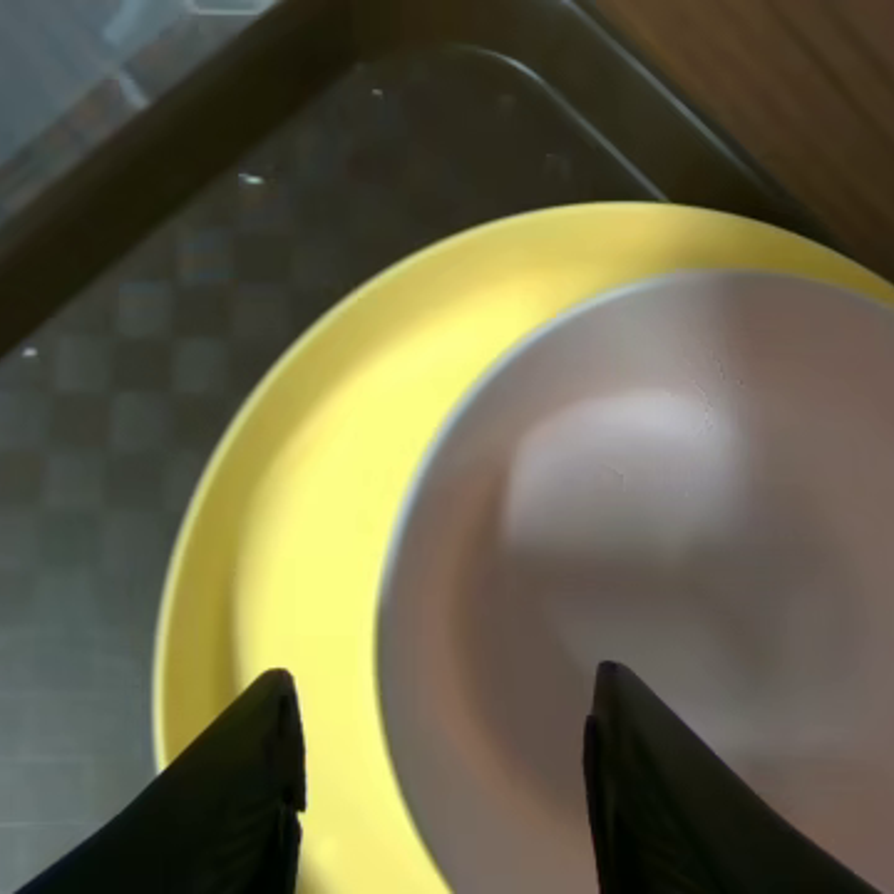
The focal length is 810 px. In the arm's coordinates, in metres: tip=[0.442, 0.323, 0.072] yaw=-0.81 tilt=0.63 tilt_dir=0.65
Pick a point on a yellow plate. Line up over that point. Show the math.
Yellow plate: pixel (269, 604)
Going straight down, the gripper lands at: (413, 708)
Gap right in the image: about -0.027 m
Gap up in the image: about 0.016 m
Image right, in the arm's axes = (cos(yaw), sin(yaw)) = (cos(-0.81), sin(-0.81)) = (0.689, -0.724)
Image up, in the arm's axes = (-sin(yaw), cos(yaw)) = (0.724, 0.689)
Move = gap right * image right + gap up * image up = -0.027 * (0.689, -0.724) + 0.016 * (0.724, 0.689) = (-0.007, 0.031) m
New position = tip + move = (0.442, 0.323) + (-0.007, 0.031) = (0.435, 0.354) m
Length of the move = sqrt((-0.007)^2 + 0.031^2) = 0.032 m
Already lined up (within 0.02 m)? 0.032 >= 0.02, so no
